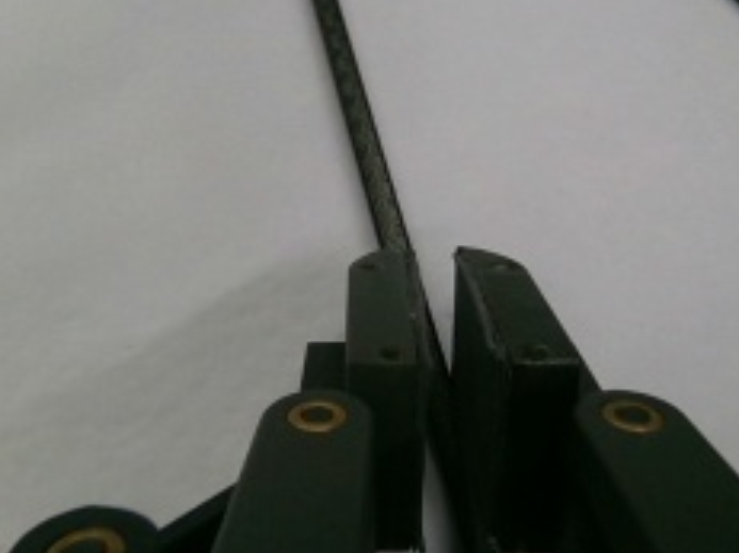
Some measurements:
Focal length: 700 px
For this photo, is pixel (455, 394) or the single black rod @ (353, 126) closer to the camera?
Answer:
pixel (455, 394)
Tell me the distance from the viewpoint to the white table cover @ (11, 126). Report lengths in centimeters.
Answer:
approx. 11.7 centimeters
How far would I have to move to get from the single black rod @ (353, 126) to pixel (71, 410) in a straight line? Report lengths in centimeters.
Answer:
approx. 6.6 centimeters
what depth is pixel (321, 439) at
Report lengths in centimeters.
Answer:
approx. 6.6 centimeters
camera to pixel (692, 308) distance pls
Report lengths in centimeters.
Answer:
approx. 12.1 centimeters
